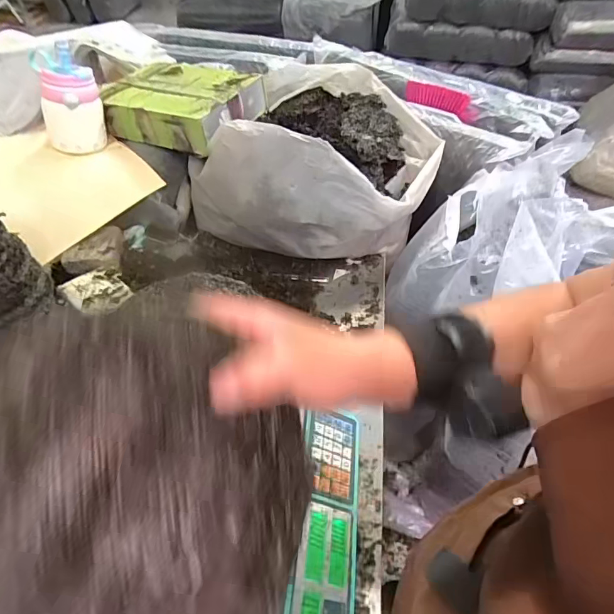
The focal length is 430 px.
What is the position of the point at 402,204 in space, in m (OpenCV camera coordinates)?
(0.184, -0.198, 0.814)

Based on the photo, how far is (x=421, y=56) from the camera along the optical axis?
2.279 meters

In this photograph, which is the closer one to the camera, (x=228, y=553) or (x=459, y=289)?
(x=228, y=553)

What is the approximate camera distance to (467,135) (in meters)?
1.073

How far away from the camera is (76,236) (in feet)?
3.126

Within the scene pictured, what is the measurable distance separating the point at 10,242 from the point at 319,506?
0.605 metres

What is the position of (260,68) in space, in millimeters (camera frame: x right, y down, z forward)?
(-165, -848, 1485)

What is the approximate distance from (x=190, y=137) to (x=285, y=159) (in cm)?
28.9

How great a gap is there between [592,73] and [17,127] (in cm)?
249.0

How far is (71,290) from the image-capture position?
85.6 centimetres

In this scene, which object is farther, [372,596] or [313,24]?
[313,24]

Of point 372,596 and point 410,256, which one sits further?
point 410,256

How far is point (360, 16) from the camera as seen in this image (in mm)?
2275

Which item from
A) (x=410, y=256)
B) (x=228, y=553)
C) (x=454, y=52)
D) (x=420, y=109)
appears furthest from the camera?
(x=454, y=52)

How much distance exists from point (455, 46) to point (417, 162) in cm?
167.7

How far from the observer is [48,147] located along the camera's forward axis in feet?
3.300

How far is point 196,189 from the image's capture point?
94.0 centimetres

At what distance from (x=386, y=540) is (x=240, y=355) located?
115.2cm

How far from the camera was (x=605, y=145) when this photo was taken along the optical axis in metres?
1.909

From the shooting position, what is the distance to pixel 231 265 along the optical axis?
91.8 centimetres

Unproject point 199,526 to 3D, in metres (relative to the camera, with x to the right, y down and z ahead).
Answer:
(-0.054, 0.111, 0.226)

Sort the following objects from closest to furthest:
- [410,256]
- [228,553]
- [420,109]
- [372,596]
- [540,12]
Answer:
[228,553], [372,596], [410,256], [420,109], [540,12]

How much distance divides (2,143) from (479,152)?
1153 millimetres
